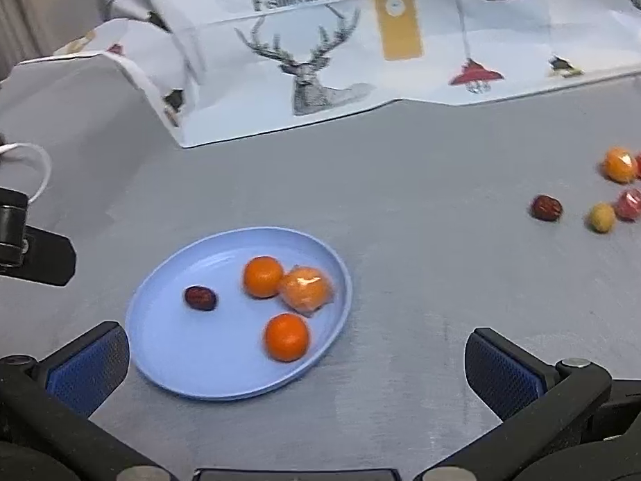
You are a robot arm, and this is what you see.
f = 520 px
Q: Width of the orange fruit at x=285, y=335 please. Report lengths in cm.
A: My estimate is 3.5 centimetres.
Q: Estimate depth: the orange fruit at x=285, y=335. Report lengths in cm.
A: 38.7 centimetres, roughly.
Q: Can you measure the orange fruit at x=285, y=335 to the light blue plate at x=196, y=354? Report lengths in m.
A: They're about 0.083 metres apart.
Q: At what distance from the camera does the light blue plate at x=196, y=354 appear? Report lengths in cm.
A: I'd estimate 41.4 centimetres.
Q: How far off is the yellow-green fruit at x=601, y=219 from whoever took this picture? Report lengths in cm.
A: The depth is 41.8 centimetres.
